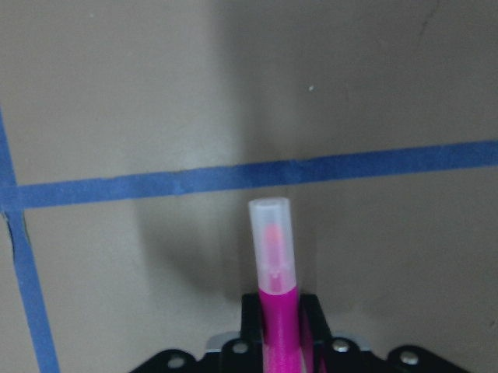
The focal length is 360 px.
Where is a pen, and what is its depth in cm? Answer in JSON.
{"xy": [270, 213], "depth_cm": 14.0}
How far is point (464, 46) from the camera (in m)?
0.134
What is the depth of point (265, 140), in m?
0.144
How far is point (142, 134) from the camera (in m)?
0.145
